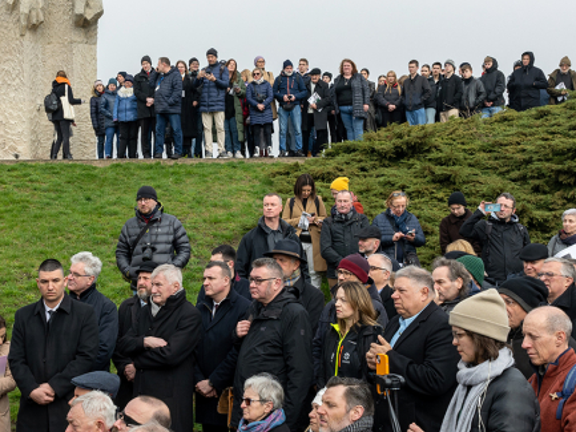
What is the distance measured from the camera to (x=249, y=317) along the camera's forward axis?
6821 millimetres

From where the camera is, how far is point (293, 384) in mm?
6191

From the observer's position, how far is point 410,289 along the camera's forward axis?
549 centimetres

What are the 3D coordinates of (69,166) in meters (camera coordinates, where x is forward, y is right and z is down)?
(16.04, -3.71, -0.83)

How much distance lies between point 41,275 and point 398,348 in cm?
276

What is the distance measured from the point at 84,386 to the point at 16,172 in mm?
10479

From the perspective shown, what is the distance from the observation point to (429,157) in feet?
49.5

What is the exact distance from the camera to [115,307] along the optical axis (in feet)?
24.1

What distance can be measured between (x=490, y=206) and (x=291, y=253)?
4.30 meters

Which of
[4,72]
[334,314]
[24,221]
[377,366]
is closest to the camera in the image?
[377,366]

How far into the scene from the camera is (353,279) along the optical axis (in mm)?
5857

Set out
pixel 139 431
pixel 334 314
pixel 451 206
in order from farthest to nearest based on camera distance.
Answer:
pixel 451 206 → pixel 334 314 → pixel 139 431

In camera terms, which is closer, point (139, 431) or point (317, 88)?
point (139, 431)

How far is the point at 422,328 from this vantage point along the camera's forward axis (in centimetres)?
541

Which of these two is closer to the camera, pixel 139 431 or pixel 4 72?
pixel 139 431

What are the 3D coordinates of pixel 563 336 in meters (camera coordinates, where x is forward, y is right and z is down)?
(4.78, 1.37, 0.60)

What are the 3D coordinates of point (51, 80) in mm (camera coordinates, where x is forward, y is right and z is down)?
(19239, -4834, -2765)

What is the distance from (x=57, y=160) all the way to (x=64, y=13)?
3.98m

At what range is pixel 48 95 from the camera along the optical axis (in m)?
17.7

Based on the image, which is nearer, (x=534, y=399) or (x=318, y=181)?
(x=534, y=399)

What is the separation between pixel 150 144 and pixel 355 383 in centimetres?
1408

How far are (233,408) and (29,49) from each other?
1382 centimetres

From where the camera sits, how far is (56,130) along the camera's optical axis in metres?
17.7
